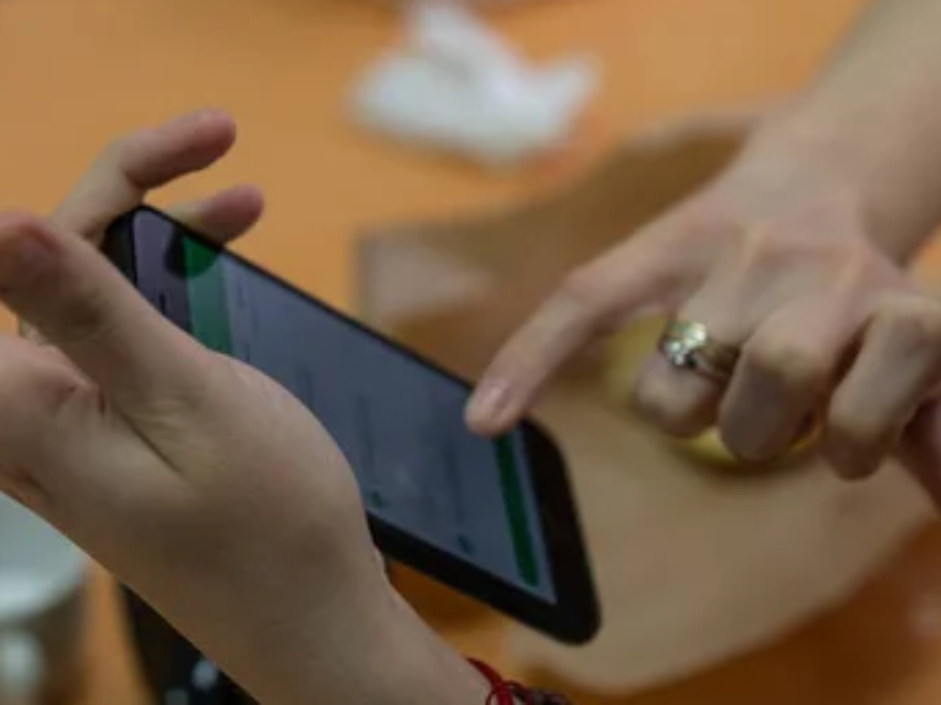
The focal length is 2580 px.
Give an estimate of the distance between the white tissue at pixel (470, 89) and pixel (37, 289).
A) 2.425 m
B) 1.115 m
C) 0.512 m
C
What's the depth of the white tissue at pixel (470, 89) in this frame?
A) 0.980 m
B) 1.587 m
A
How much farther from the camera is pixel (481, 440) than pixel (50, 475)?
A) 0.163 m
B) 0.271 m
A
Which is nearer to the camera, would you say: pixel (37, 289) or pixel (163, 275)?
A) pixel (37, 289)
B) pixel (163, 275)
A
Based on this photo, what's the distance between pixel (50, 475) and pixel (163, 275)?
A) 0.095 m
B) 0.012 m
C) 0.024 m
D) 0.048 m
A
